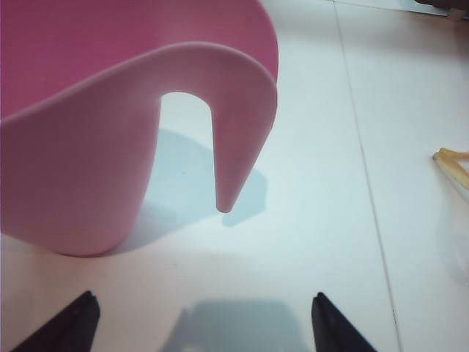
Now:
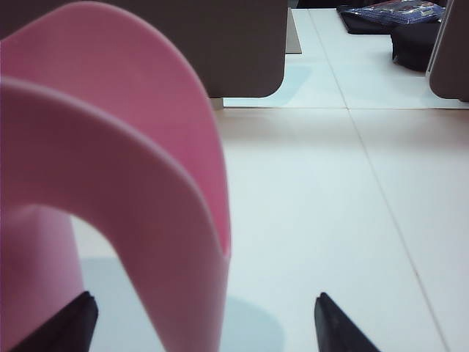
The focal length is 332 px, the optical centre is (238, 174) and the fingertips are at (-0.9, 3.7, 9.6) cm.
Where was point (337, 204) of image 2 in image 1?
[313, 95]
